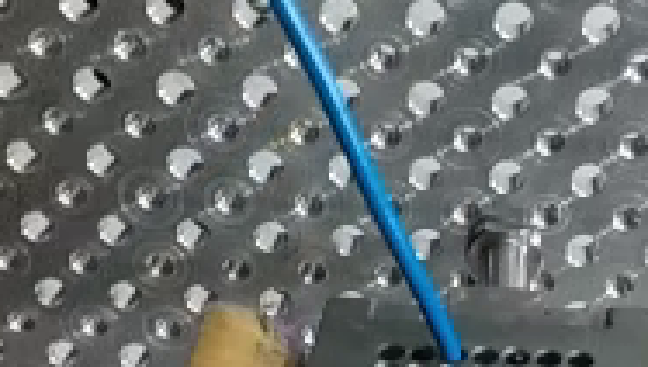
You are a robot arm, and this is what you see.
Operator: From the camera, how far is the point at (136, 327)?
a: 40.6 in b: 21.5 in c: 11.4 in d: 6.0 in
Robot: c
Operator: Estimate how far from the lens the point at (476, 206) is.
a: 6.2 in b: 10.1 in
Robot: b
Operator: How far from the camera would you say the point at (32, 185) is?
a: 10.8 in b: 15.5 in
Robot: a
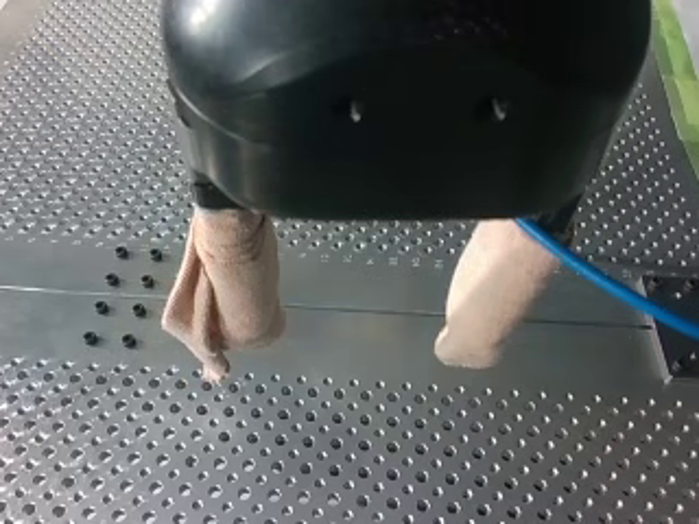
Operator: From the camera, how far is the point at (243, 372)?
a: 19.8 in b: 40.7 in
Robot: a
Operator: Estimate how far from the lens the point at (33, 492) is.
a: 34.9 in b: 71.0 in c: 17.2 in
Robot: c
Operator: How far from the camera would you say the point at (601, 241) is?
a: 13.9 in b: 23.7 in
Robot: b
